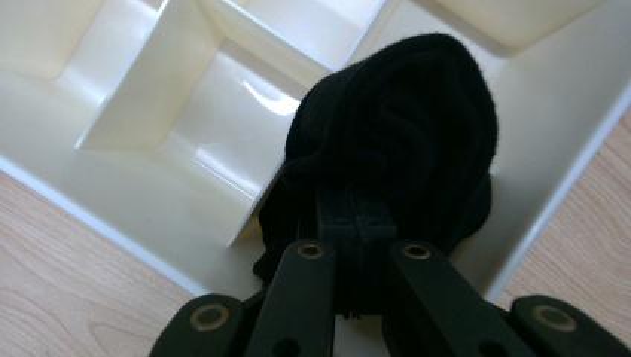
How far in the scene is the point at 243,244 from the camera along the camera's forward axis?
97 mm

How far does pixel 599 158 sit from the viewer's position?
0.145 m

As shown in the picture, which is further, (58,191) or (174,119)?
(174,119)

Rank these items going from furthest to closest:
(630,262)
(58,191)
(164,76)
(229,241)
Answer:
(630,262) → (164,76) → (229,241) → (58,191)

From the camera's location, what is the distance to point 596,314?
14.8 cm

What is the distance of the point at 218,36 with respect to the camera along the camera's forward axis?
0.139m

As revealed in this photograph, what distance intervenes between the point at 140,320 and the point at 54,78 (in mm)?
120

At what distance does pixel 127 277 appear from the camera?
155 millimetres

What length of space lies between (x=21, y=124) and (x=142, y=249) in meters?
0.062

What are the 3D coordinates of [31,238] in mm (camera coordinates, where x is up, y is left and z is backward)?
(-29, 137, -156)

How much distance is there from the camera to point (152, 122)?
133 millimetres

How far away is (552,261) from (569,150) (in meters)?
0.099

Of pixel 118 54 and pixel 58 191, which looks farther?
pixel 118 54

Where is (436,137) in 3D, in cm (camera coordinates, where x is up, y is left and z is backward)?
(1.0, -2.9, -7.7)

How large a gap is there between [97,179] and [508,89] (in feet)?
0.497

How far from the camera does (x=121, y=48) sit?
0.487ft

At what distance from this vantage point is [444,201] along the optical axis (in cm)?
8.0

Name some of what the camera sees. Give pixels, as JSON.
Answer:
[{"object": "rolled sock", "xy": [402, 142]}]
